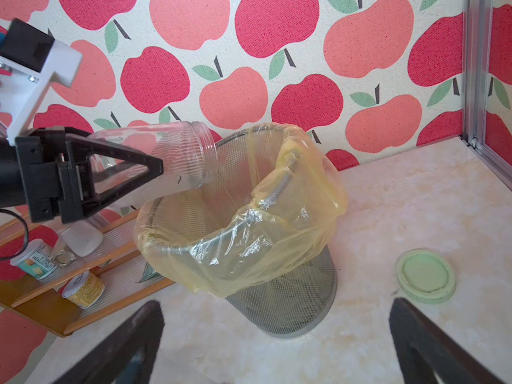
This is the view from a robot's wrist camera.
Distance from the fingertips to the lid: 15.2 inches.
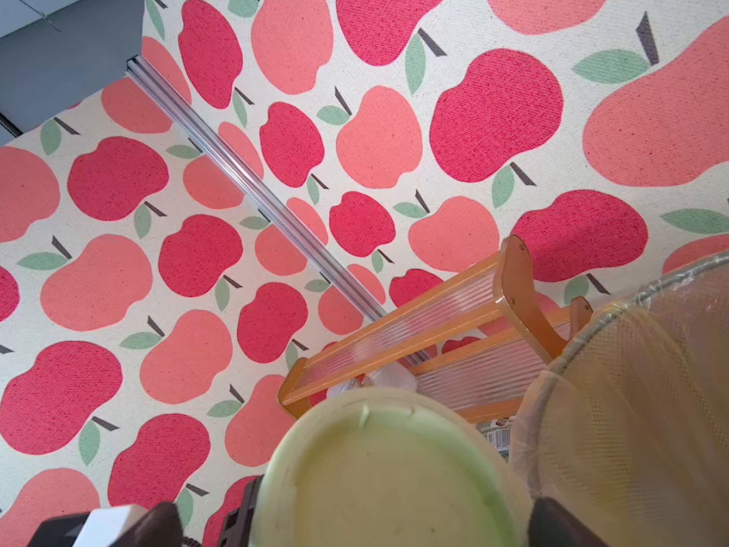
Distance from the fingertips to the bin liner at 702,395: 13.3 inches.
